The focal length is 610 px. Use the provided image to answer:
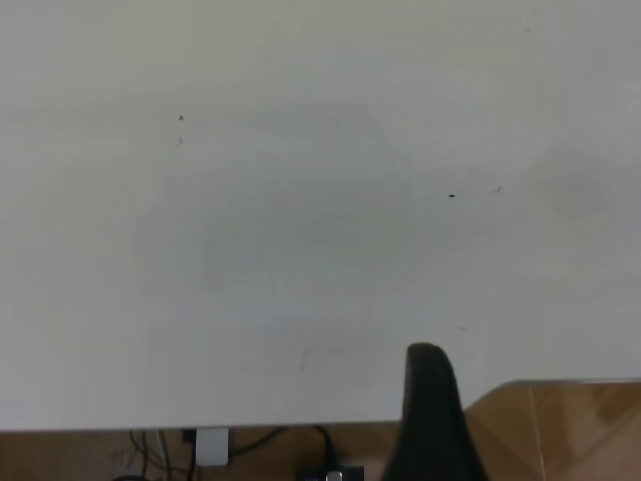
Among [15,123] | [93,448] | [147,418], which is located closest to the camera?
[147,418]

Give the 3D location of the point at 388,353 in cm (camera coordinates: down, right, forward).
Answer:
(7.1, 4.1, 41.3)

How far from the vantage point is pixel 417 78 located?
0.48 m

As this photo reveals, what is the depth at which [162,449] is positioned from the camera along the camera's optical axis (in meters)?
1.22

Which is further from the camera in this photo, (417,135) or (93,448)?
(93,448)

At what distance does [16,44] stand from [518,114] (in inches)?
15.45

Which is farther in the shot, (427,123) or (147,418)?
(427,123)

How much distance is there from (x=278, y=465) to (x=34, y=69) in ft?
3.03

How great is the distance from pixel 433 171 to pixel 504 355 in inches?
5.57

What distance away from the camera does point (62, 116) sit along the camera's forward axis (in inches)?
18.23

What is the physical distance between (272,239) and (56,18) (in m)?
0.26

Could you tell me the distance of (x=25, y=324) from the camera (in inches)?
16.25

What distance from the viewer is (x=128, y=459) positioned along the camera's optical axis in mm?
1216

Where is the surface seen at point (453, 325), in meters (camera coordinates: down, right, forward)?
(0.053, 0.086, 0.421)

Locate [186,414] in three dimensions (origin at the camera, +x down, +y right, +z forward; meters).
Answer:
(0.108, -0.091, 0.398)

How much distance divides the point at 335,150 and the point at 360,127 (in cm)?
2.7

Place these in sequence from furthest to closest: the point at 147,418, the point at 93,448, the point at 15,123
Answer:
the point at 93,448
the point at 15,123
the point at 147,418

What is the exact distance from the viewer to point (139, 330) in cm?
41.4

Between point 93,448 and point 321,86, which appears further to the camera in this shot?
point 93,448

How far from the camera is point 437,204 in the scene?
0.45m

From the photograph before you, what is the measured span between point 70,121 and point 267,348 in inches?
8.95

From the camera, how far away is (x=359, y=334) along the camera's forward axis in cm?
41.7

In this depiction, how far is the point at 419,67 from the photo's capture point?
48.5 centimetres
